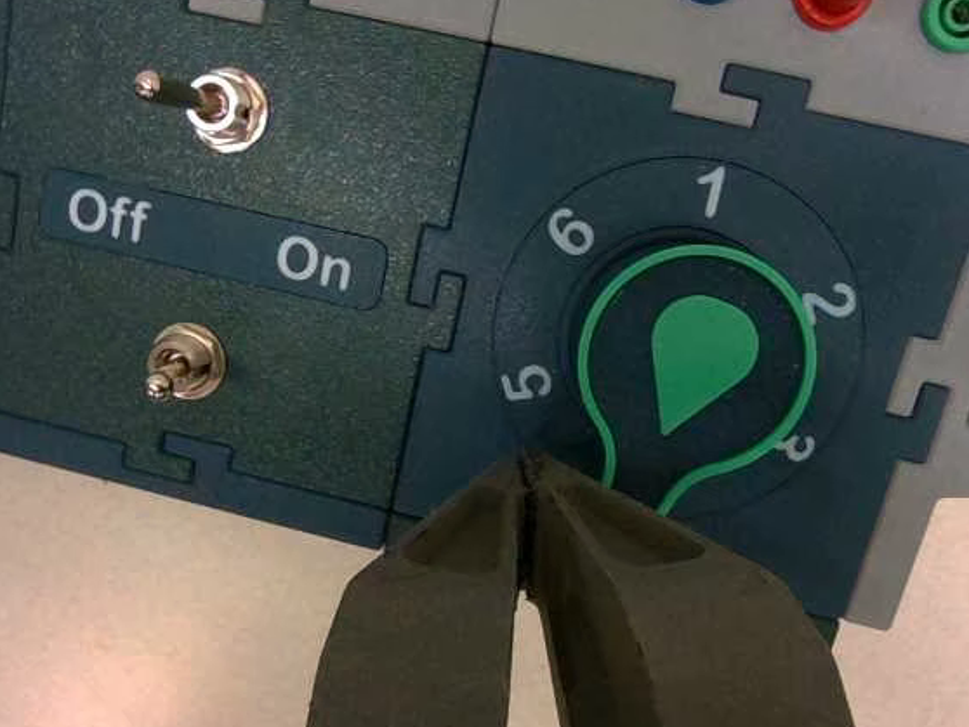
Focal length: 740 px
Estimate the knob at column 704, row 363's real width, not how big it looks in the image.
About 4.1 centimeters.
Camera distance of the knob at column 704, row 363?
12.9 centimeters or so.
